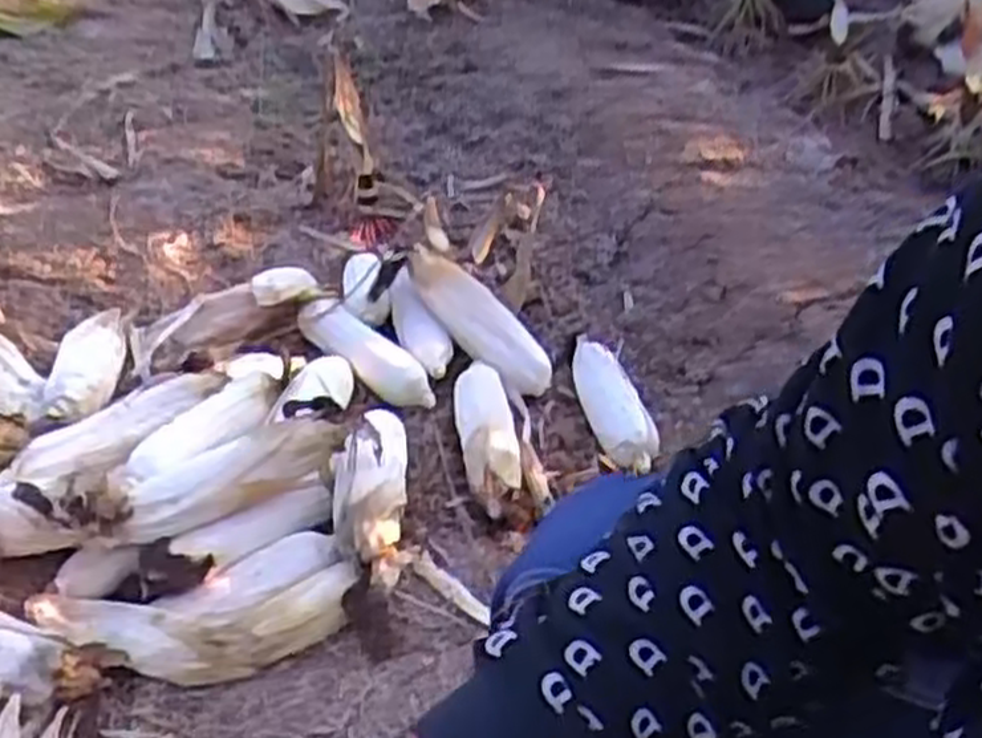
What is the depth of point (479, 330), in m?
1.247
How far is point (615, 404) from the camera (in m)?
1.196
